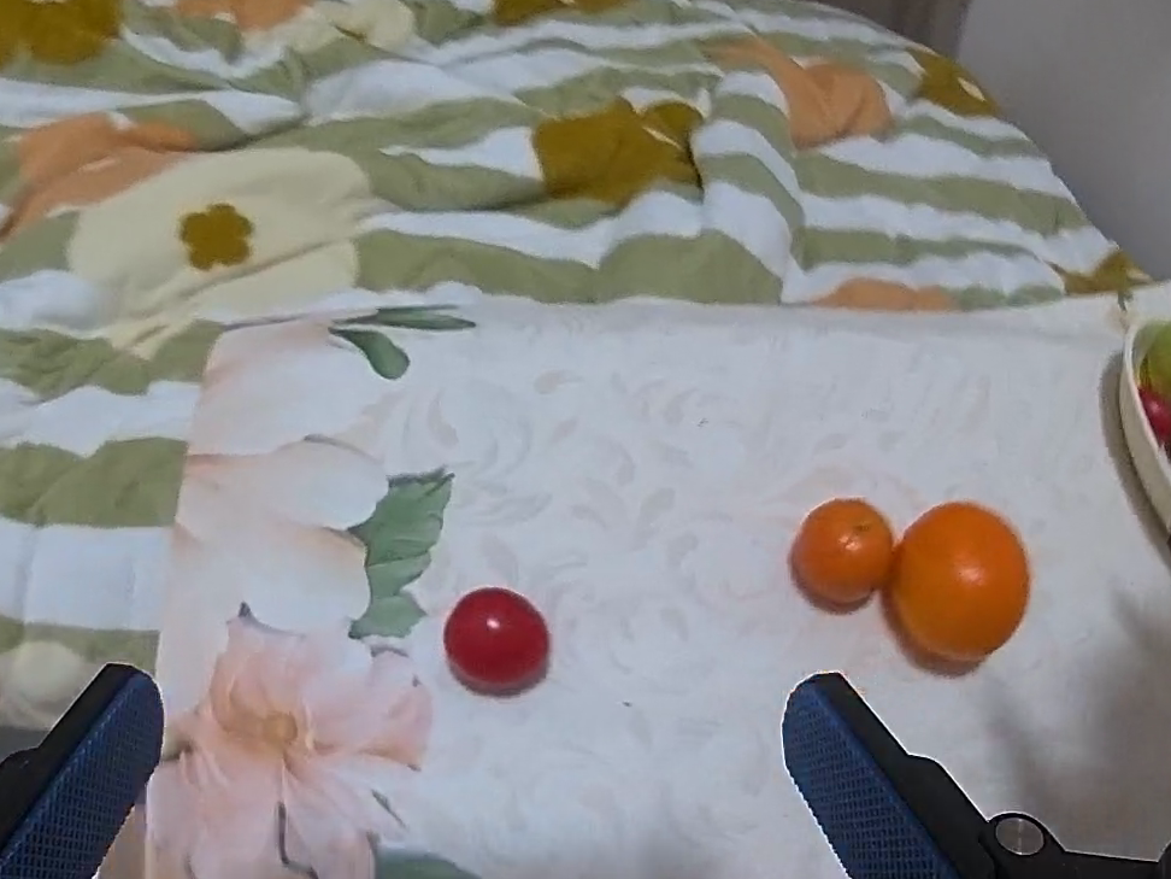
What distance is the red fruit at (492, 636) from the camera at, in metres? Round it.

The red fruit at (492, 636) sits about 0.22 m away.

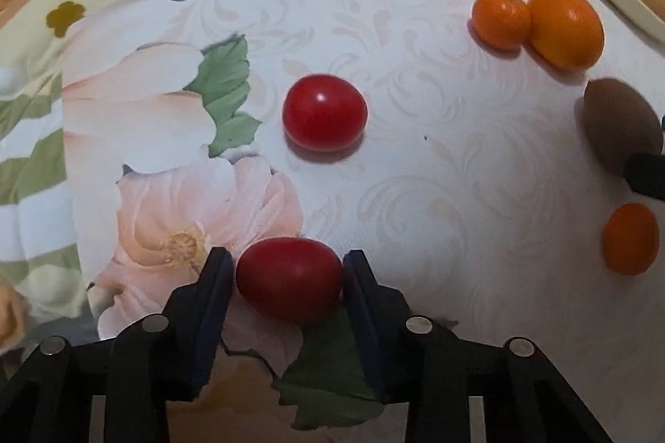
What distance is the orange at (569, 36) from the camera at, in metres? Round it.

The orange at (569, 36) sits about 0.14 m away.

